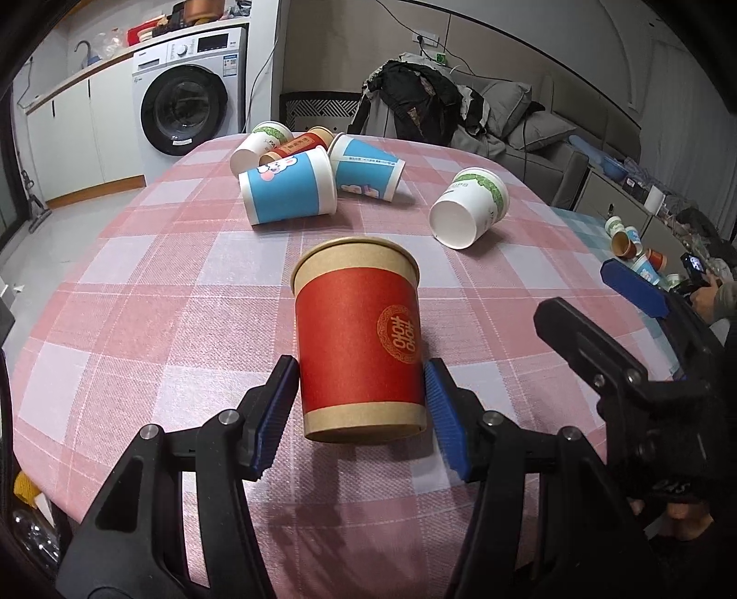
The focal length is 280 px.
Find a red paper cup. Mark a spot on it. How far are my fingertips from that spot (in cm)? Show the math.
Where the fingertips would meet: at (360, 362), depth ≈ 13.1 cm
Red paper cup: at (354, 288), depth ≈ 12.1 cm
Forward = object depth - fingertip depth = 12.1 - 13.1 = -1.0 cm
Right of the fingertips ≈ -0.3 cm
Down from the fingertips ≈ -3.5 cm
Straight-line distance = √(forward² + right² + down²) = √((-1.0)² + (-0.3)² + (-3.5)²) = 3.7 cm
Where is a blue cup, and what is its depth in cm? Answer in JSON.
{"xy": [295, 185], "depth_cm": 23.6}
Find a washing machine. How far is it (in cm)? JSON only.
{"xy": [188, 82], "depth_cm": 90.6}
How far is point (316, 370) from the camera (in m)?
0.110
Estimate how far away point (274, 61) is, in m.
1.001
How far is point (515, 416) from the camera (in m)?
0.148
